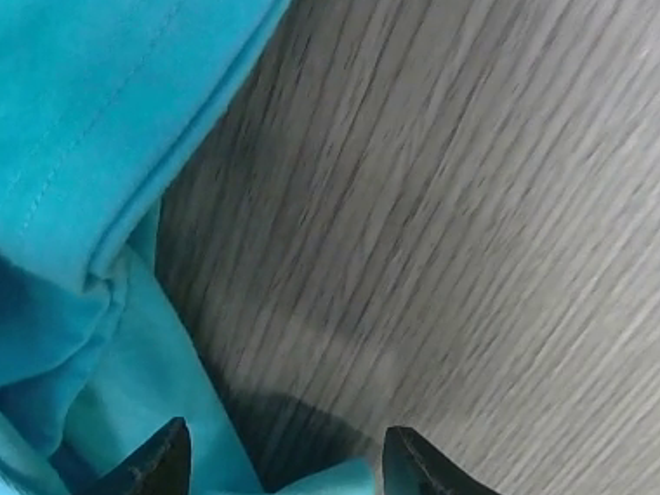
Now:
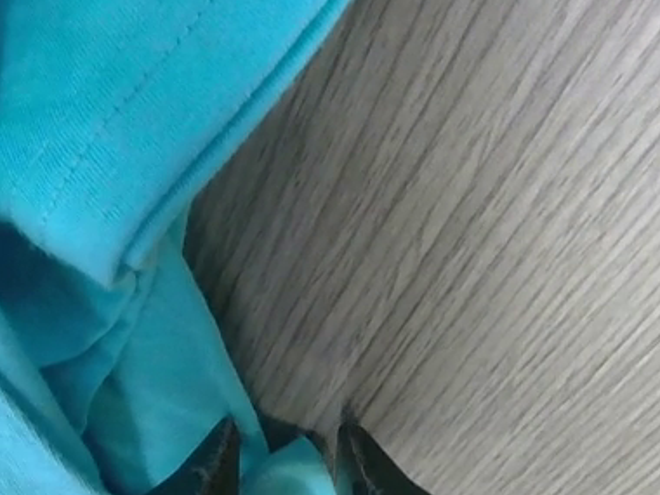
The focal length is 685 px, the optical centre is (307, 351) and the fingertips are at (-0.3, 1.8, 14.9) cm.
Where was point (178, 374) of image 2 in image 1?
[155, 385]
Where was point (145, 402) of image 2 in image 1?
[124, 413]
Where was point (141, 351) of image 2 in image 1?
[118, 364]
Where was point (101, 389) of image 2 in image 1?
[76, 403]
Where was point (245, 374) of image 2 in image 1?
[221, 380]
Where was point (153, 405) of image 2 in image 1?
[133, 416]
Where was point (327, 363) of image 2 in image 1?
[294, 364]
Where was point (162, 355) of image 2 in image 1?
[139, 366]
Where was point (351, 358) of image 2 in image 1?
[314, 358]
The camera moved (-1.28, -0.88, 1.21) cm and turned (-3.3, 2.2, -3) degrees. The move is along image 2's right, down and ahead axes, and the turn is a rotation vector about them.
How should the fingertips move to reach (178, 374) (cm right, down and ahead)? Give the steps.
In image 1: (155, 385)
Lens distortion: small
Corrected for the turn = (155, 385) rotated by (3.3, -2.2, 3) degrees = (127, 337)
Disparity in x = 127 − 178 = -51 px
Pixels from centre = 127 − 307 = -180 px
Depth = (focal length × move right − pixels from centre × move ahead) / disparity = (685 × (-1.28) − (-180) × 1.21) / (-51) = (-876.8 − (-217.8)) / (-51) = -659 / (-51) = 12.9 cm
Right of the camera = (x − centre x) × depth / focal length = (178 − 307) × 12.9 / 685 = -2.4 cm
Down from the camera = (y − centre y) × depth / focal length = (374 − 351) × 12.9 / 685 = 0.4 cm
From the fingertips = (right, down, depth) − fingertips = (-2.4, 0.4, 12.9) − (-0.3, 1.8, 14.9) = (-2.1, -1.4, -2.0) cm
Between the fingers? no
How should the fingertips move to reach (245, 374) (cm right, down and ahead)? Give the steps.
In image 1: (221, 380)
Lens distortion: small
Corrected for the turn = (221, 380) rotated by (3.3, -2.2, 3) degrees = (194, 335)
Disparity in x = 194 − 245 = -51 px
Pixels from centre = 194 − 307 = -113 px
Depth = (focal length × move right − pixels from centre × move ahead) / disparity = (685 × (-1.28) − (-113) × 1.21) / (-51) = (-876.8 − (-136.73)) / (-51) = -740.07 / (-51) = 14.5 cm
Right of the camera = (x − centre x) × depth / focal length = (245 − 307) × 14.5 / 685 = -1.3 cm
Down from the camera = (y − centre y) × depth / focal length = (374 − 351) × 14.5 / 685 = 0.5 cm
From the fingertips = (right, down, depth) − fingertips = (-1.3, 0.5, 14.5) − (-0.3, 1.8, 14.9) = (-1.0, -1.3, -0.4) cm
Between the fingers? maybe
